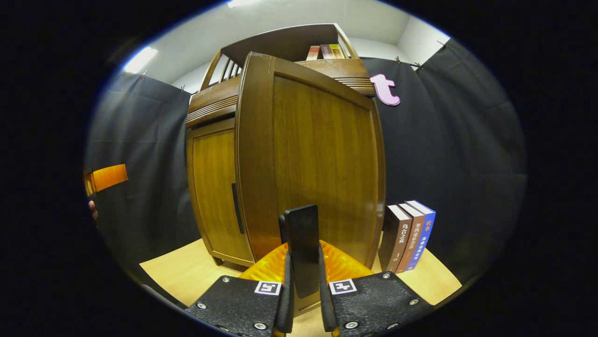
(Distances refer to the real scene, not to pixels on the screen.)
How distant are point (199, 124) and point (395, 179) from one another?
99.6 cm

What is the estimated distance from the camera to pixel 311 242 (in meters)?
0.122

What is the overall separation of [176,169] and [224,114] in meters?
1.000

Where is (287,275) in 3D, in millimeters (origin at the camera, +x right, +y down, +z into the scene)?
(-9, 81, 79)

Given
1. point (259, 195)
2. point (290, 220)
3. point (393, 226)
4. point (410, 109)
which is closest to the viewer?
point (290, 220)

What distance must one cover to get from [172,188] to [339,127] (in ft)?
4.171

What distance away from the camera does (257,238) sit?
0.132 metres

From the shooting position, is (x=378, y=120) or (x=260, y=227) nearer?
(x=260, y=227)

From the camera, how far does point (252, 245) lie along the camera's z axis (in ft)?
0.420

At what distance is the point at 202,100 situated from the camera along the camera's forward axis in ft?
1.240

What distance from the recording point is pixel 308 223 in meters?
0.123

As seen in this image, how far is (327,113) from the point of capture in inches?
8.17

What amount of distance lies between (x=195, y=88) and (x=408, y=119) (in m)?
2.040

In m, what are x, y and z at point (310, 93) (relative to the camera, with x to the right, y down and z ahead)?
(0.015, -0.127, 0.187)

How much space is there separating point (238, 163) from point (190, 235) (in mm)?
1334

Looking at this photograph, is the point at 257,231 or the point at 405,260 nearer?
the point at 257,231

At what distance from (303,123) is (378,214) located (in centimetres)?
27.5

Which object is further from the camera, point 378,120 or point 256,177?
point 378,120

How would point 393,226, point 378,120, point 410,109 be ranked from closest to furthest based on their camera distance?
1. point 378,120
2. point 393,226
3. point 410,109

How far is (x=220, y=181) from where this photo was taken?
387 mm

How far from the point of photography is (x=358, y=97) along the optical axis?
0.256 m

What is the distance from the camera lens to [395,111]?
2.415ft

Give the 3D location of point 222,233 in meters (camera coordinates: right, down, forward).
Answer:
(-0.260, 0.234, 0.414)
